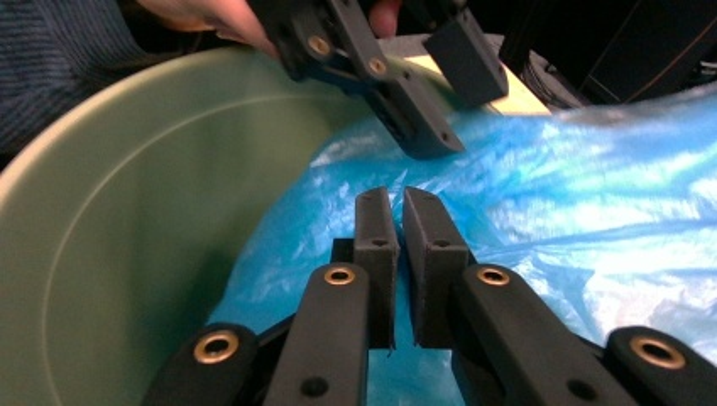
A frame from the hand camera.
Which of the two, point [440, 330] or point [176, 203], is further from the camera? point [176, 203]
Okay, how far behind point [425, 293] does point [153, 301] sit, in m? 0.143 m
Quick one: depth of point [93, 261], in m? 0.175 m
How far into the scene is point [230, 154], counting from the camera, in m? 0.225 m
What's the z-distance of point [460, 36] from the camera, in m? 0.164 m
Measure how far point [153, 301] and point [93, 261] are from each other. Give it in m. 0.056 m
